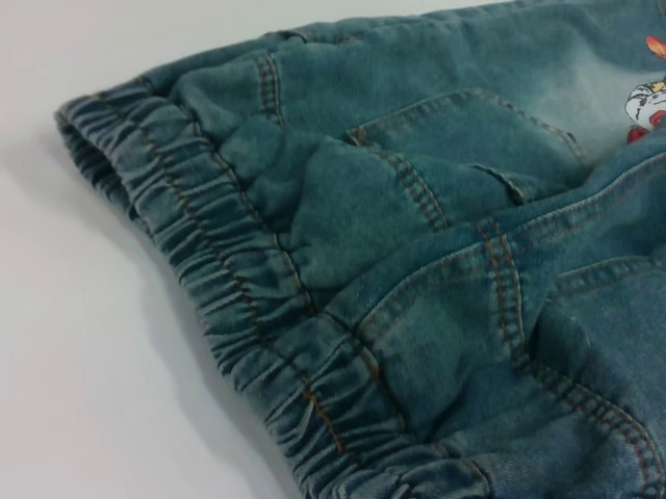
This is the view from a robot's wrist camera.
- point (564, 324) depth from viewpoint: 24.1 centimetres
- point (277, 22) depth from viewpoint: 36.7 centimetres
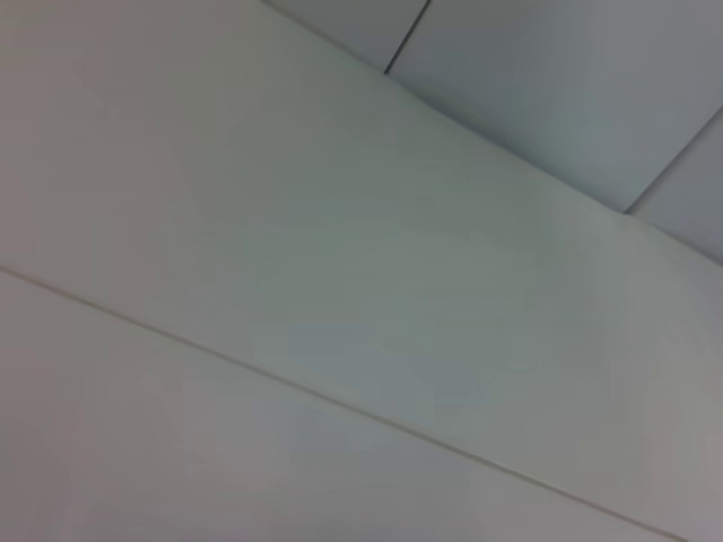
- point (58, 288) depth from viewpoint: 30.0 centimetres
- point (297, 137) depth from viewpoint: 54.8 centimetres
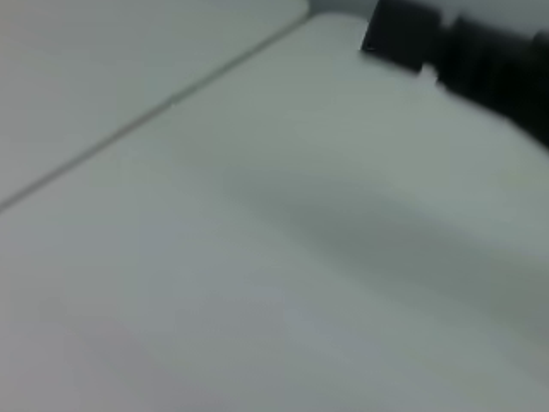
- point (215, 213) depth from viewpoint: 51.3 centimetres
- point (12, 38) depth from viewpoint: 59.6 centimetres
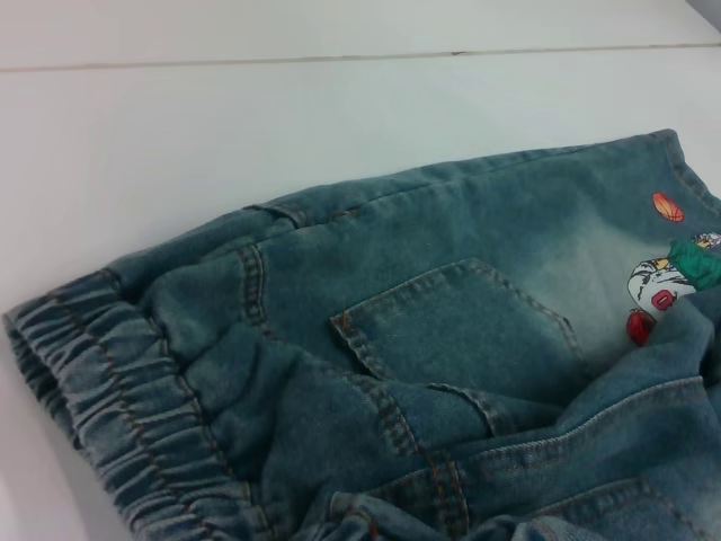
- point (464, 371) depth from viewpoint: 33.2 centimetres
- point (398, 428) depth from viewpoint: 25.0 centimetres
